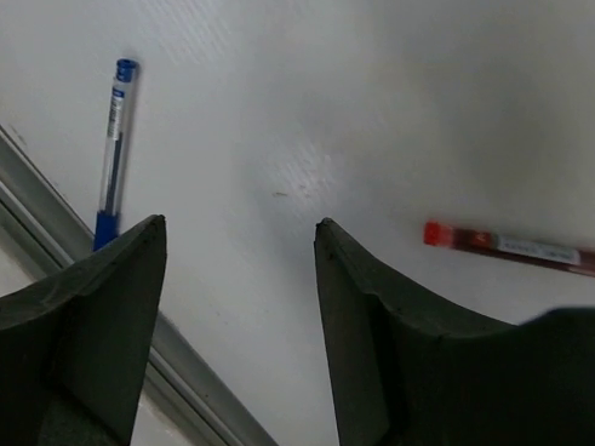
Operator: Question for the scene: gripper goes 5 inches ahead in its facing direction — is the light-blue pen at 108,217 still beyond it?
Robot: No.
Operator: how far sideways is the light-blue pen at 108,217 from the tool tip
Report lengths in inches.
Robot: 2.9 inches to the left.
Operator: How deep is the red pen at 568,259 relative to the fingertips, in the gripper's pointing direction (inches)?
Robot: 0.5 inches.
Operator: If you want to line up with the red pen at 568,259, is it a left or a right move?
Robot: Right.
